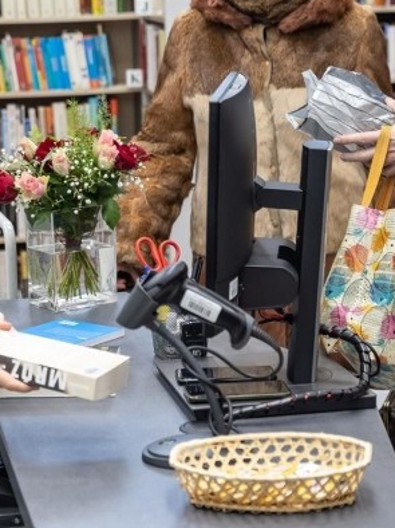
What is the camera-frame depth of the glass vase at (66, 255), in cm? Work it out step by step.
Edge pixels: (73, 217), (73, 310)
Actual span across the view ≈ 18.6 cm
Span in pixels = 310 - 217 = 93 px
Focal length ≈ 1340 px
Depth = focal length * actual span / span in pixels = 1340 * 18.6 / 93 = 268.0 cm
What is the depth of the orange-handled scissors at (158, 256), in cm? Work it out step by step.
Edge pixels: (134, 252), (182, 252)
Actual span across the view ≈ 9.7 cm
Span in pixels = 182 - 134 = 48 px
Depth = focal length * actual span / span in pixels = 1340 * 9.7 / 48 = 270.8 cm
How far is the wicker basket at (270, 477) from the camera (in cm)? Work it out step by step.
Edge pixels: (168, 462), (370, 462)
Actual span across the view ≈ 25.2 cm
Span in pixels = 370 - 168 = 202 px
Depth = focal length * actual span / span in pixels = 1340 * 25.2 / 202 = 167.2 cm
